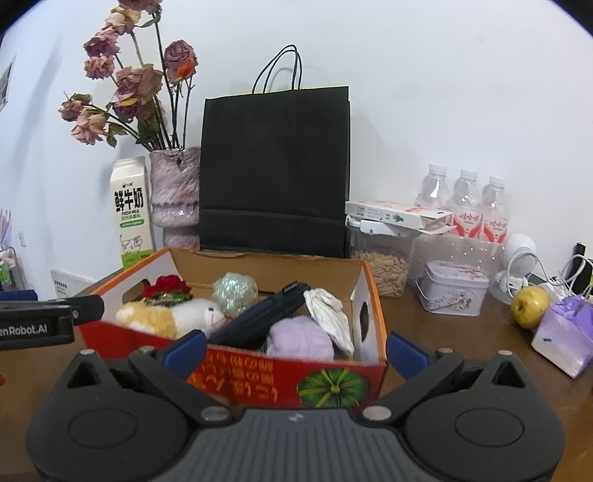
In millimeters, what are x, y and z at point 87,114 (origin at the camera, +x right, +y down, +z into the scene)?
(-369, -270, 320)

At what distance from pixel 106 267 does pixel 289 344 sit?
79.7 centimetres

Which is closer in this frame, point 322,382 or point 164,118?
point 322,382

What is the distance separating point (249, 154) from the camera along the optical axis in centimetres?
40.1

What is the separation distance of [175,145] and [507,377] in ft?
1.697

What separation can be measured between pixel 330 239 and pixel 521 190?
0.404 m

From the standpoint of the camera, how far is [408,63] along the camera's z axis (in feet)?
1.209

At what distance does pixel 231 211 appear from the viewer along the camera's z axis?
0.440m

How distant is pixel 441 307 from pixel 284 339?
0.275 m

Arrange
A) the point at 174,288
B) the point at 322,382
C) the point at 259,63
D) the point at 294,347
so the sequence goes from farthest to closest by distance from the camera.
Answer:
the point at 259,63, the point at 174,288, the point at 294,347, the point at 322,382

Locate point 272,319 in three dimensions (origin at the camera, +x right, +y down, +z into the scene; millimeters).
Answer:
(-26, 54, 284)

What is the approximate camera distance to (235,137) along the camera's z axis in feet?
1.305

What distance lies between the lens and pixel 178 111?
496 mm

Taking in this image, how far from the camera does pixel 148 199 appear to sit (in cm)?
45.9

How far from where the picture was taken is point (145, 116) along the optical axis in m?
0.358

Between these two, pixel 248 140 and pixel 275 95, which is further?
pixel 248 140

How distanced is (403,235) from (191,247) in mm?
376

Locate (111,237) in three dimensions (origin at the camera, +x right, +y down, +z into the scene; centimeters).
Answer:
(-55.6, -9.0, 68.3)

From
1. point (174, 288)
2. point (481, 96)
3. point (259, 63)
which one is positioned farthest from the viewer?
point (259, 63)

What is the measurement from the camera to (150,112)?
35.5 cm

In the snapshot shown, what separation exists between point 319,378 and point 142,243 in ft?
1.440

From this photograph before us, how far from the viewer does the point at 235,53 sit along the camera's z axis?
431 millimetres

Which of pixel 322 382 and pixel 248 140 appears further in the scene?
pixel 248 140
